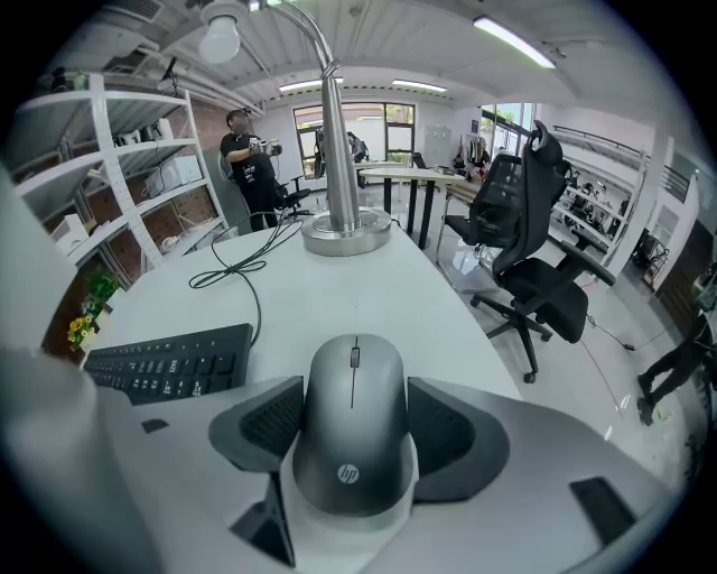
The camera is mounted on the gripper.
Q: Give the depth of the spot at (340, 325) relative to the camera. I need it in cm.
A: 16.2 cm
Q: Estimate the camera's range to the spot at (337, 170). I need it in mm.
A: 203 mm
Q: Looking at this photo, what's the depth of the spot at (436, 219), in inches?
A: 90.4 in
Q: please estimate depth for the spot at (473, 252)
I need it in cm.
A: 167.9 cm
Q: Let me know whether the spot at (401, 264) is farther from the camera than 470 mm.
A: no
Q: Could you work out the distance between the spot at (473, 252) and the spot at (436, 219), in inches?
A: 35.8 in
